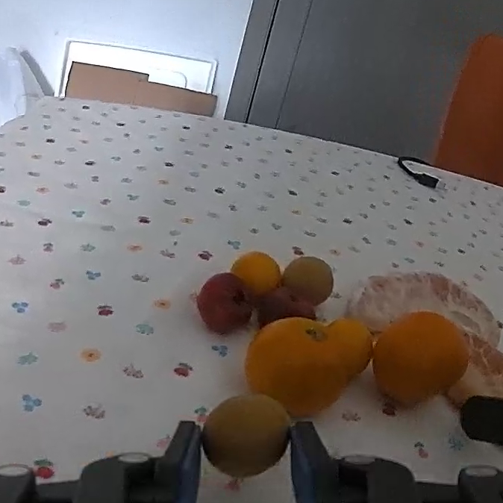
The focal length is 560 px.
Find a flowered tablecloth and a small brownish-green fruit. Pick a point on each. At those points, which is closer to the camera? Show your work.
Flowered tablecloth: pixel (77, 283), depth ≈ 24.7 cm
Small brownish-green fruit: pixel (246, 436), depth ≈ 14.3 cm
Compare the depths: 14.3 < 24.7
Closer: small brownish-green fruit
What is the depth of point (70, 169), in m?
0.34
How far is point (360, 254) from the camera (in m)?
0.34
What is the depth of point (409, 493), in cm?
8.9
